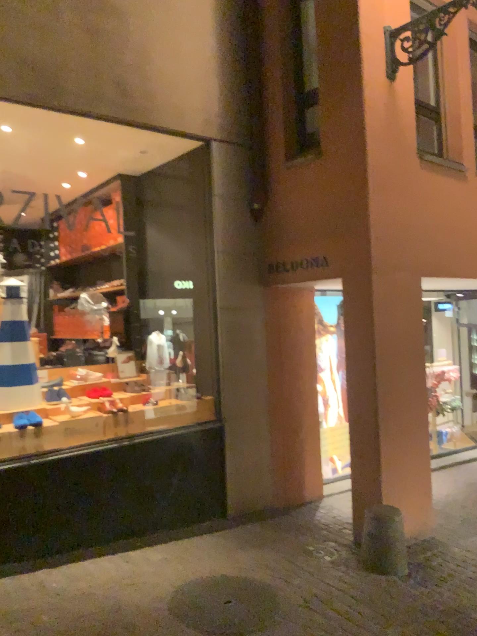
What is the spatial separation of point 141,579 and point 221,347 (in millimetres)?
2019

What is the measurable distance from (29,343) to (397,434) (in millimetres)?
3137

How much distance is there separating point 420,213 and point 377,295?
836 millimetres

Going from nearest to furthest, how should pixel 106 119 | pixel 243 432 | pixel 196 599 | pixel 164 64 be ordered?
pixel 196 599, pixel 106 119, pixel 164 64, pixel 243 432

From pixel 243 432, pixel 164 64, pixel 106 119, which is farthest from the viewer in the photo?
pixel 243 432

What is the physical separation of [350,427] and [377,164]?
2.16 meters

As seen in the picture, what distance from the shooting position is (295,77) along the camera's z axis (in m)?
4.64

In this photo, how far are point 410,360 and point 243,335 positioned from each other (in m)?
1.47

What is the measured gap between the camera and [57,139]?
4445mm

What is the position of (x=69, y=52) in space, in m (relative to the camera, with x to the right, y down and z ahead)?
(-1.24, -1.91, 3.94)

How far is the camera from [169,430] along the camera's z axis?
4.47 meters

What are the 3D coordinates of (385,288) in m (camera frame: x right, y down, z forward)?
(1.20, -0.19, 4.33)

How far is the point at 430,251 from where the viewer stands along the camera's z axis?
14.8ft

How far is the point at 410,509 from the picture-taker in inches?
172

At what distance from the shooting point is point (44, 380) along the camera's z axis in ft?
14.6

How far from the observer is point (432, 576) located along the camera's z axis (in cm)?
367

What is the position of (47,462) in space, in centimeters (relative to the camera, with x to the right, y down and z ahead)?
(-136, 108, 381)

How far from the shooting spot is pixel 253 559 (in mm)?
3783

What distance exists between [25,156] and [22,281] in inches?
49.4

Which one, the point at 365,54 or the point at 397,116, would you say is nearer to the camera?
the point at 365,54

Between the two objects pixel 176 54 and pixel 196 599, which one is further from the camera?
pixel 176 54

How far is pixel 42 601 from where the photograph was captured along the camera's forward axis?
3.11 m

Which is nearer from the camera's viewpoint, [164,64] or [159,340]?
[164,64]
